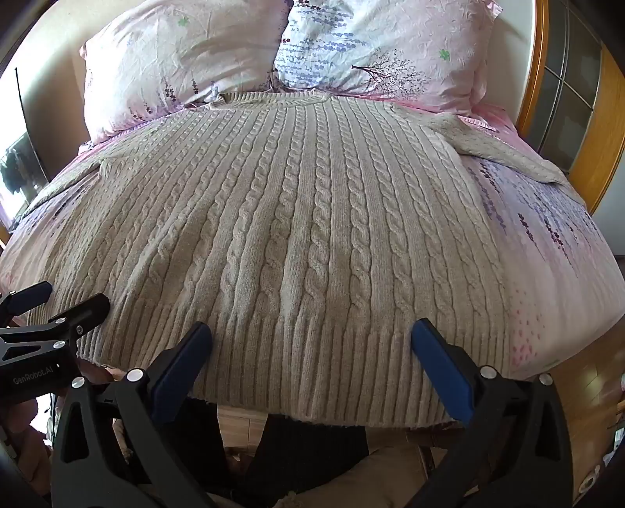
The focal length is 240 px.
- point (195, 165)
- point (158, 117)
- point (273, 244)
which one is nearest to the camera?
point (273, 244)

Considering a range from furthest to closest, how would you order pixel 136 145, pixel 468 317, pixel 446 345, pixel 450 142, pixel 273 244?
pixel 136 145, pixel 450 142, pixel 273 244, pixel 468 317, pixel 446 345

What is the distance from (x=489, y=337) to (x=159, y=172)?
314 millimetres

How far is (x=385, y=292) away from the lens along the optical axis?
0.124 m

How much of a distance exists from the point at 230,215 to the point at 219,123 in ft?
0.756

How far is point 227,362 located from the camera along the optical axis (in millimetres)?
100

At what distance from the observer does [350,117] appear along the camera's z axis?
0.295 m

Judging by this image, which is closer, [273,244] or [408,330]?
[408,330]

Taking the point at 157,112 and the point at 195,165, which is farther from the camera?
the point at 157,112

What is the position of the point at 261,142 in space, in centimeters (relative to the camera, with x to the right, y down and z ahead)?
(-5.5, -12.1, 23.9)

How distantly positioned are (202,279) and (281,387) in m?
0.074

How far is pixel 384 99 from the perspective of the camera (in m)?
0.372

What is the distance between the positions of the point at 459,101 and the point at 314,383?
524 millimetres

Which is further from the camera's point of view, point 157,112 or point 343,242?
point 157,112

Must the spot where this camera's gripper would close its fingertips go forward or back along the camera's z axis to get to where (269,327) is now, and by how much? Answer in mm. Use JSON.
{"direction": "back", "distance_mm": 19}

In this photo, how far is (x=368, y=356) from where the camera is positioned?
0.338 feet

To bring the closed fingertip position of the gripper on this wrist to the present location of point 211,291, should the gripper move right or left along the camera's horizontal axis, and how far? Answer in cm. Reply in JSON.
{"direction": "left", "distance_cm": 5.6}

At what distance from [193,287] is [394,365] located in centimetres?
11.3

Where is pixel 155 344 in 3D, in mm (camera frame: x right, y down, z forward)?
(-83, 48, 101)

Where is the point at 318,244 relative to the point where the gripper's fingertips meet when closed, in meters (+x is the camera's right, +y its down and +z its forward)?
(0.003, -0.042, 0.014)

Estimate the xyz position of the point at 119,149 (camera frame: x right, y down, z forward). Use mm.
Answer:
(-343, -186, 295)

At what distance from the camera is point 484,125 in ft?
1.173

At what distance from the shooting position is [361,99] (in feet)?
1.144

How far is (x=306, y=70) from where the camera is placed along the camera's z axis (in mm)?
342

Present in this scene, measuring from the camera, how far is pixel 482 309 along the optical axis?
111mm

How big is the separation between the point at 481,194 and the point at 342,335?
0.672ft

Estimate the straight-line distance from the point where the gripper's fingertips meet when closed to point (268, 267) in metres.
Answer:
0.038
